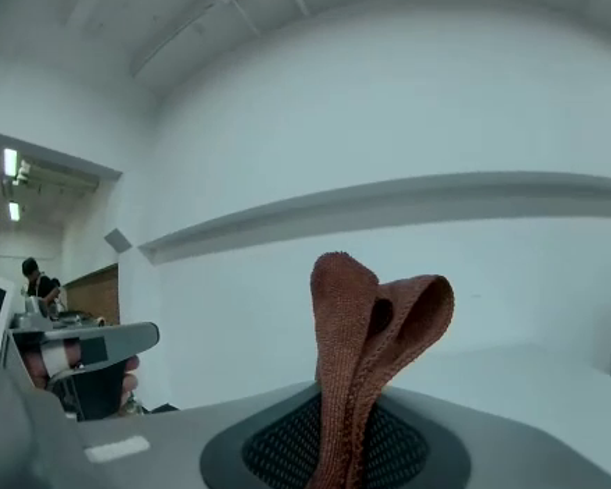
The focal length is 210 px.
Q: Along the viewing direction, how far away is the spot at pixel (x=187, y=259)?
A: approximately 1.45 m
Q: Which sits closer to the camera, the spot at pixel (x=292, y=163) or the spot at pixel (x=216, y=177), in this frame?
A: the spot at pixel (x=292, y=163)
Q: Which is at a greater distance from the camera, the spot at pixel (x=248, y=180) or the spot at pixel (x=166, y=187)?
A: the spot at pixel (x=166, y=187)
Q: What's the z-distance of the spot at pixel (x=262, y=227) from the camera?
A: approximately 1.19 m
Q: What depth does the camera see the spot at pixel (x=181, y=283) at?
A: approximately 1.45 m
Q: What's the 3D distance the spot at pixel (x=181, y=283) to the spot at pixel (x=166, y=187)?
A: approximately 0.70 m
